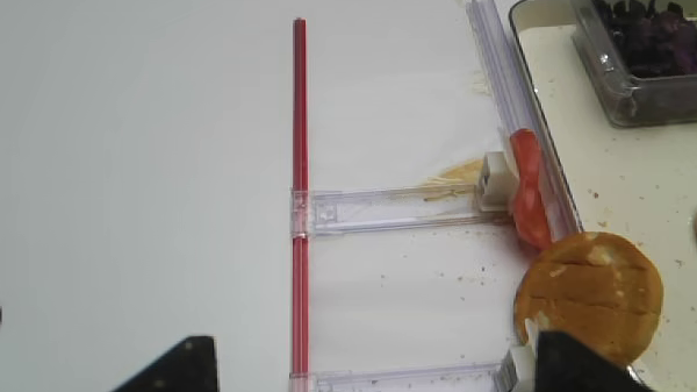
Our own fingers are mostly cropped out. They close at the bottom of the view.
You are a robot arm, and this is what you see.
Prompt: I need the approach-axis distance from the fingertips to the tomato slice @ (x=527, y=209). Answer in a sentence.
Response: To be level with the tomato slice @ (x=527, y=209), the gripper must still advance 9.3 inches.

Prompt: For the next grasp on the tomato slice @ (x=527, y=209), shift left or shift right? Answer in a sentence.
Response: In the photo, the tomato slice @ (x=527, y=209) is found to the right of the gripper.

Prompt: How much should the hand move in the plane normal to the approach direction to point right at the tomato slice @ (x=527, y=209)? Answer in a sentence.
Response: In the gripper's frame, pointing the fingers straight at the tomato slice @ (x=527, y=209) calls for a shift of 3.9 inches to the right and 1.6 inches down.

